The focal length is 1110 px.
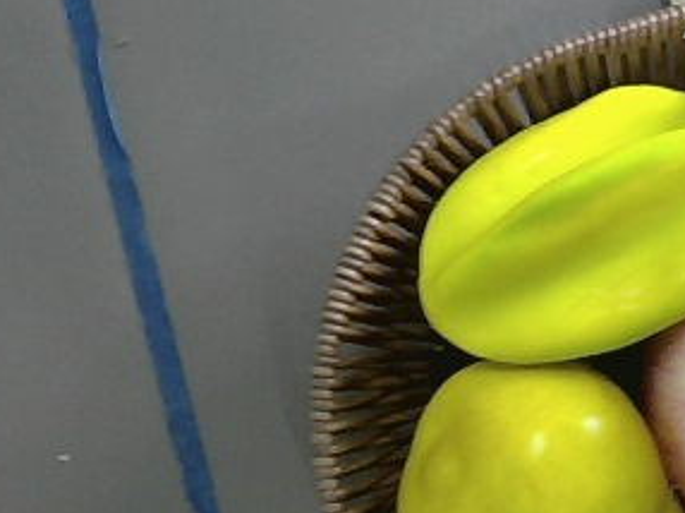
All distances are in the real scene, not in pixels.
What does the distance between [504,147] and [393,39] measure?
0.070 metres

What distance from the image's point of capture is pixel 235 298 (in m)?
0.374

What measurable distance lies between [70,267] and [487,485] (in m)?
0.165

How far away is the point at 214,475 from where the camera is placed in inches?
14.70

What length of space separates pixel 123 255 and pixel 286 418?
0.078 meters

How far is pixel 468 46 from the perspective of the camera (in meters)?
0.372

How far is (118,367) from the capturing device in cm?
37.6

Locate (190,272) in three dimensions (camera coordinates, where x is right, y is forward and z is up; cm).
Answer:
(-5.2, 37.5, -0.5)

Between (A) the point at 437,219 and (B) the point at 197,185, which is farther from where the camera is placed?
(B) the point at 197,185

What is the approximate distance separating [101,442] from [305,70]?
143 millimetres

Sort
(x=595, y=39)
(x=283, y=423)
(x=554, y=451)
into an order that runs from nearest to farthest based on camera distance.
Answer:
(x=554, y=451)
(x=595, y=39)
(x=283, y=423)

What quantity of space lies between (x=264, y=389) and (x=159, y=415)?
37 mm

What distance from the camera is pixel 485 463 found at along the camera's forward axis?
29.7 centimetres

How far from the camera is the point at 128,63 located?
1.241 ft

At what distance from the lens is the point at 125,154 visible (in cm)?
37.8

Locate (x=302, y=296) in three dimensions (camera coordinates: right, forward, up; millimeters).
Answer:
(-13, 373, -13)

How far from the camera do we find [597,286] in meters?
0.299

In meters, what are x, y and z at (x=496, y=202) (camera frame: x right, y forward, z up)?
(0.043, 0.309, 0.015)

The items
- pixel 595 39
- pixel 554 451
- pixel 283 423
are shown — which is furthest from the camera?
pixel 283 423

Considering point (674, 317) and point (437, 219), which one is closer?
point (674, 317)

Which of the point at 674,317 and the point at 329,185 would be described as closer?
the point at 674,317

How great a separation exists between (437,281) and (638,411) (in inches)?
2.59

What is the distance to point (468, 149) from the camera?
0.338 m
